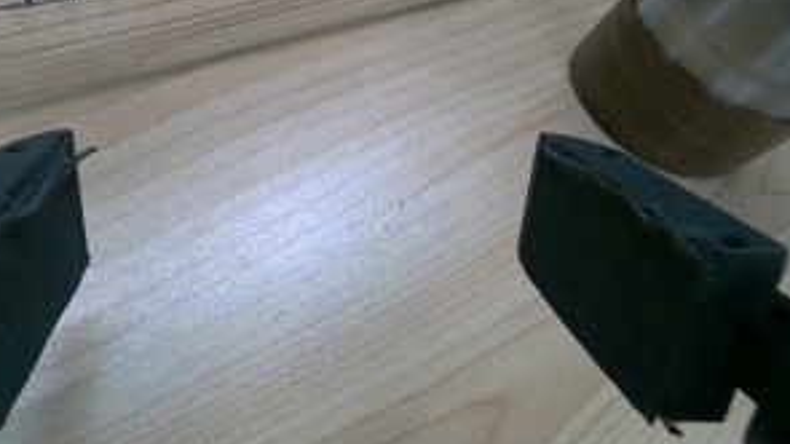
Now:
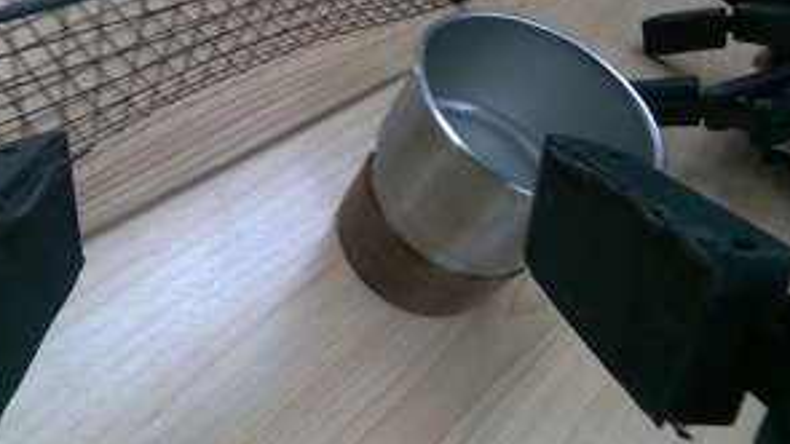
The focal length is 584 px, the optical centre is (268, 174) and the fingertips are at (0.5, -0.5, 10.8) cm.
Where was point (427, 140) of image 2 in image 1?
out of view
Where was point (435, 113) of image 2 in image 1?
out of view
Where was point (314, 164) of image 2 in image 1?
[541, 16]
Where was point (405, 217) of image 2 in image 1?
[705, 32]
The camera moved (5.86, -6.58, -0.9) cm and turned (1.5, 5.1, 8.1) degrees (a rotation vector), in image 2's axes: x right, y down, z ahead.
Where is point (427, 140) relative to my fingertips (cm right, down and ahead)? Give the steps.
In image 1: out of view, so can't triangulate
Depth by eye ≈ 16.3 cm
Right of the camera = (x − centre x) × depth / focal length = (427 − 268) × 16.3 / 584 = 4.4 cm
Down from the camera = (y − centre y) × depth / focal length = (140 − 174) × 16.3 / 584 = -0.9 cm
Offset = (right, down, depth) − fingertips = (4.4, -0.9, 16.3) − (0.5, -0.5, 10.8) = (3.9, -0.4, 5.5) cm
If I closed now, would that point be between the fingertips? no
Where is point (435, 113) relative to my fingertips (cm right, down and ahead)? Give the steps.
In image 1: out of view, so can't triangulate
Depth by eye ≈ 15.7 cm
Right of the camera = (x − centre x) × depth / focal length = (435 − 268) × 15.7 / 584 = 4.5 cm
Down from the camera = (y − centre y) × depth / focal length = (113 − 174) × 15.7 / 584 = -1.6 cm
Offset = (right, down, depth) − fingertips = (4.5, -1.6, 15.7) − (0.5, -0.5, 10.8) = (4.0, -1.1, 4.9) cm
If I closed now, would that point be between the fingertips? no
